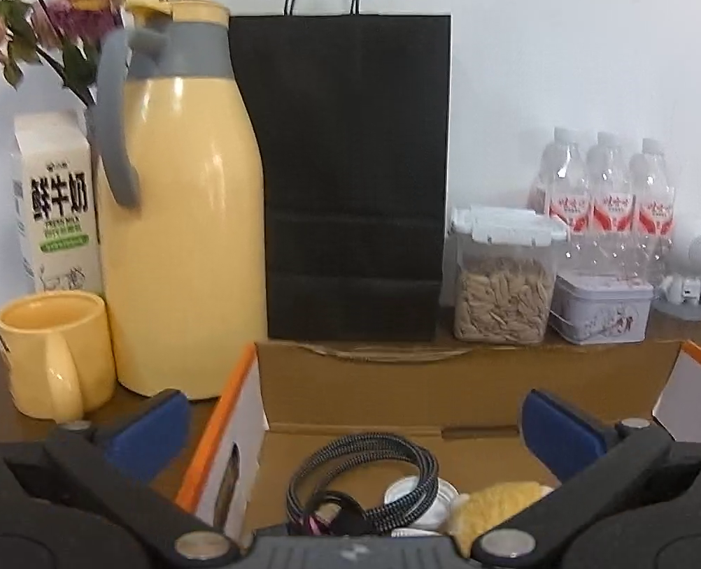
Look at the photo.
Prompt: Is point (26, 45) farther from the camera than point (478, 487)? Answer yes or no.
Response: Yes

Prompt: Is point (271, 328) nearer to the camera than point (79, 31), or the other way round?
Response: Point (79, 31)

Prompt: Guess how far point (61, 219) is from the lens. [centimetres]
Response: ~44.8 centimeters

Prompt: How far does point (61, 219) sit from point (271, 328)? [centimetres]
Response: ~24.4 centimeters

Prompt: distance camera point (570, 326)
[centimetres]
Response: ~53.2 centimeters

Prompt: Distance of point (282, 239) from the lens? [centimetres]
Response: ~52.1 centimeters

